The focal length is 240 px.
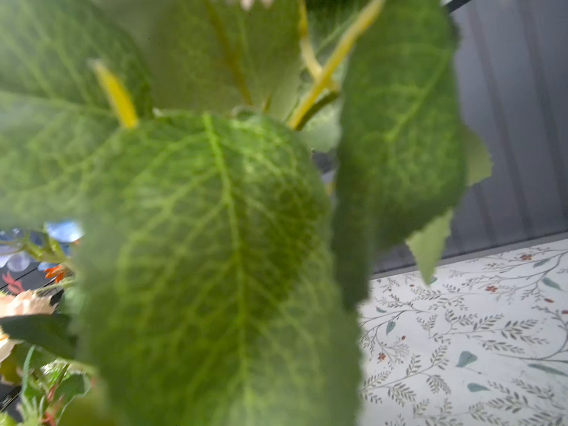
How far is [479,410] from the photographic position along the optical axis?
1.096 ft

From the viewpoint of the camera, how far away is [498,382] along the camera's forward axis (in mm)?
350

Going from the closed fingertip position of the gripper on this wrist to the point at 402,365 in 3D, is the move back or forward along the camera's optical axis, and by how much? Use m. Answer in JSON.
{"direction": "forward", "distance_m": 0.323}

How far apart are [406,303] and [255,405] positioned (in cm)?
54.6

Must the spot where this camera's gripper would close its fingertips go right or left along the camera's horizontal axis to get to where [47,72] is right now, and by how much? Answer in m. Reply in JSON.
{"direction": "left", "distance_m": 0.035}

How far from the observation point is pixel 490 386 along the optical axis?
0.351m

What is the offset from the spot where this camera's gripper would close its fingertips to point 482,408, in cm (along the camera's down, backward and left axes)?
(18.2, -24.0, -25.9)

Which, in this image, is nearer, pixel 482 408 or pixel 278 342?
pixel 278 342

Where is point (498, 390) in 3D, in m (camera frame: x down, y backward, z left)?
(0.214, -0.344, -0.274)

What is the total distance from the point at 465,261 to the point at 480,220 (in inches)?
3.40

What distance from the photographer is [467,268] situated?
520 mm

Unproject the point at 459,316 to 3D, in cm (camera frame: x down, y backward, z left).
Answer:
(16.5, -44.7, -29.8)

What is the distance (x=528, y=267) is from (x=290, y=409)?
0.595 m

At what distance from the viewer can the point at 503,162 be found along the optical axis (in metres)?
0.490

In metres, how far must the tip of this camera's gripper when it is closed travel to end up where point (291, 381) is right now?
0.048

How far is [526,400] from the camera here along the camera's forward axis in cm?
32.5

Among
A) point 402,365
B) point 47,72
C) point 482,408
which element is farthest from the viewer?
point 402,365

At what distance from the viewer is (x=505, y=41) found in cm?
42.0

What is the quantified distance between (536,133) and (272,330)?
62.0cm

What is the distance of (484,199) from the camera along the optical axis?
52.3 centimetres

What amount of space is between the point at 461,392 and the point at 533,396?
70 mm

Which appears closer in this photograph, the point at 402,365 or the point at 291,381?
the point at 291,381

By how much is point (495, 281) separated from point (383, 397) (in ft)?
0.923

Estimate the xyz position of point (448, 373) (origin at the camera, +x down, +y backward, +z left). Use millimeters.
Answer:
(221, -381, -239)

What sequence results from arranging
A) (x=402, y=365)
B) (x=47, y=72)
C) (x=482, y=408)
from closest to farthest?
(x=47, y=72) → (x=482, y=408) → (x=402, y=365)

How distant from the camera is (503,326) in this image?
15.86 inches
